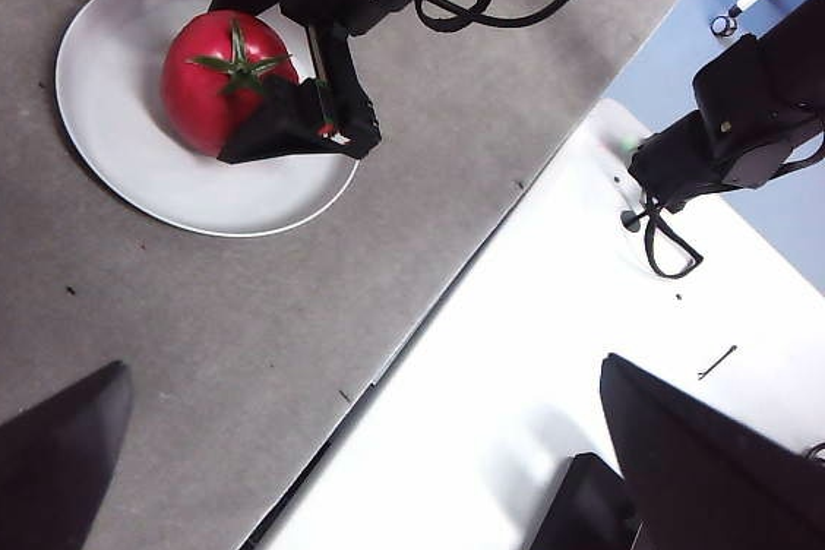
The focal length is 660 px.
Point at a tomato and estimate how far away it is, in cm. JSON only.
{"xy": [218, 62], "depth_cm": 35.1}
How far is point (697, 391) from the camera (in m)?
0.506
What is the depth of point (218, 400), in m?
0.352
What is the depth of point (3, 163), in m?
0.353
